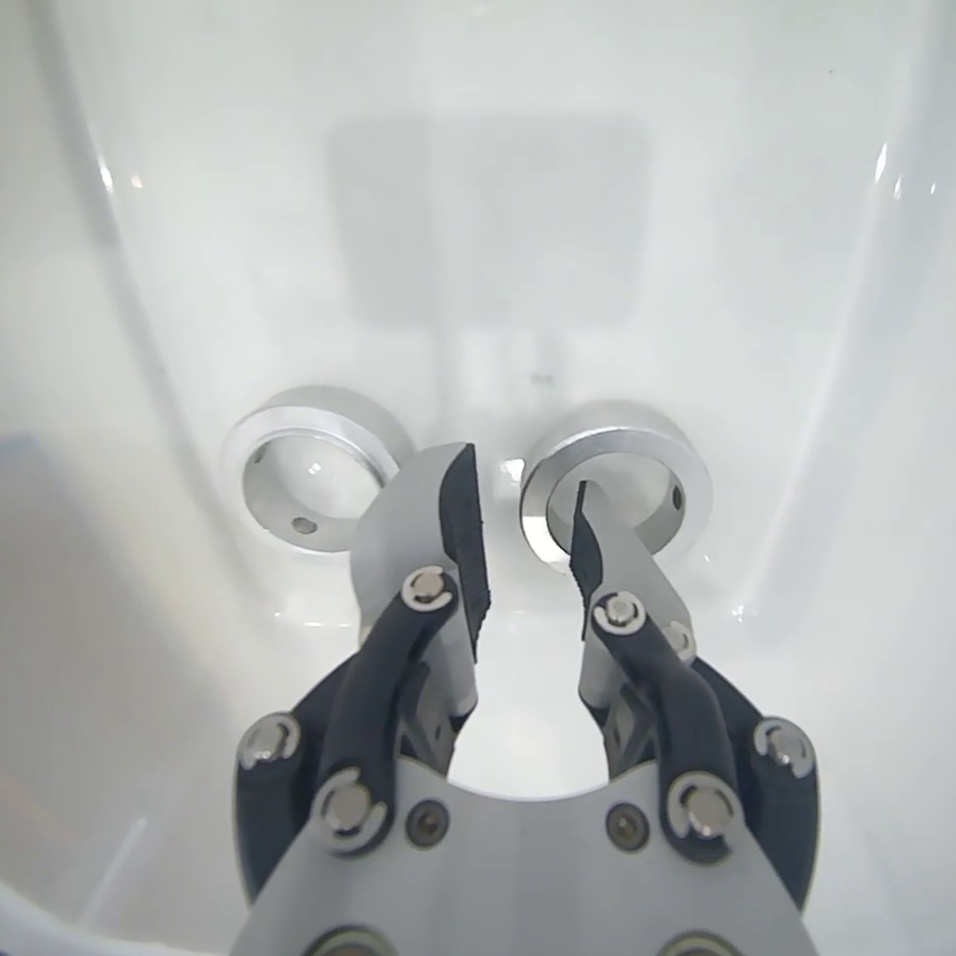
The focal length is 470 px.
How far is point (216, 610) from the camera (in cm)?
16.6
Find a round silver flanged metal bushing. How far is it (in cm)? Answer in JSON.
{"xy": [625, 446], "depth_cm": 12.2}
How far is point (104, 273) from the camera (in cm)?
10.8
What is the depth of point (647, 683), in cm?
7.7
